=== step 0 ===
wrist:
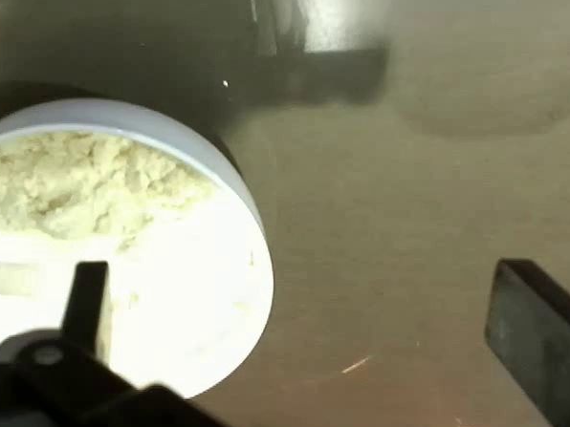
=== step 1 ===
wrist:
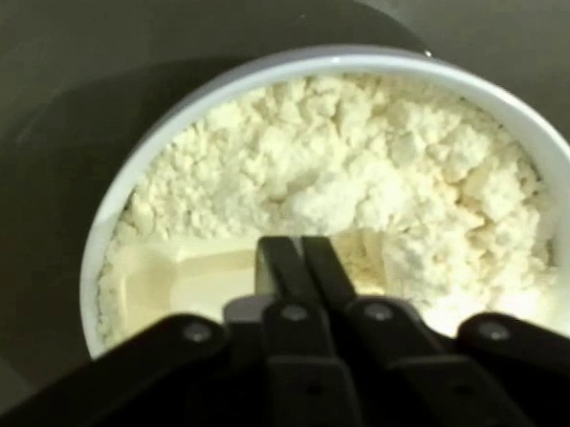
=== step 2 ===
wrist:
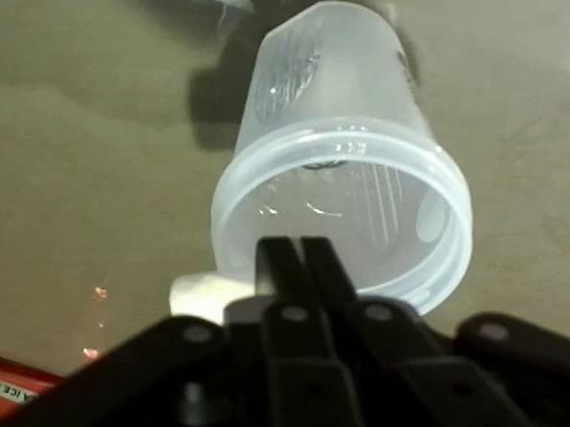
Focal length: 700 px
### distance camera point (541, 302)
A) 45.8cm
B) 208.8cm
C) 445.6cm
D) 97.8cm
A

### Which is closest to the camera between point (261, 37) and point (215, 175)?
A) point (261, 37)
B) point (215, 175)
A

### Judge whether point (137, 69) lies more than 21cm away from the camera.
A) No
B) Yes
B

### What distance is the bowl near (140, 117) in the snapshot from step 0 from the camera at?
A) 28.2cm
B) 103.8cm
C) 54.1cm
A

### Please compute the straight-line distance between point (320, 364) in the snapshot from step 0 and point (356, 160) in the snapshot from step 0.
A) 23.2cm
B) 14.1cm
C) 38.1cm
B

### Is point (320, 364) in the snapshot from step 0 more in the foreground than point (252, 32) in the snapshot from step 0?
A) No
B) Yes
A

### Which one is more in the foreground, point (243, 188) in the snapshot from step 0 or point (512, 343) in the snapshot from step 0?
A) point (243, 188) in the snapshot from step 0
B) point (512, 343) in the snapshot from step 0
B

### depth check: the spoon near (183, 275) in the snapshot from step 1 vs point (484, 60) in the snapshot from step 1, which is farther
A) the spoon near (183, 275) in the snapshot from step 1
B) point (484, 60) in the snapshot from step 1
B

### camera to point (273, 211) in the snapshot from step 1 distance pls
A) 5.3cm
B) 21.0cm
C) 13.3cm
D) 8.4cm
B

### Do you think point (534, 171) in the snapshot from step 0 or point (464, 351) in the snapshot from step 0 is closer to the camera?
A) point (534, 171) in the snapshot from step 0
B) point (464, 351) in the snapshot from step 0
A

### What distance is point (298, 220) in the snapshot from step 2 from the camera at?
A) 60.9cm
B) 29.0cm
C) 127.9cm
B

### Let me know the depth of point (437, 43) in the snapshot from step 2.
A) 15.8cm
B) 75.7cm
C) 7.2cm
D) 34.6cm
D

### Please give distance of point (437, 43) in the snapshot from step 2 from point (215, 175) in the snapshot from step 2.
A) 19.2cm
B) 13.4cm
B

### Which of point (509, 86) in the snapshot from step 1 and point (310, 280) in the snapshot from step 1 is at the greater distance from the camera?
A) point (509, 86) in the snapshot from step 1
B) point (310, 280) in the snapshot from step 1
A

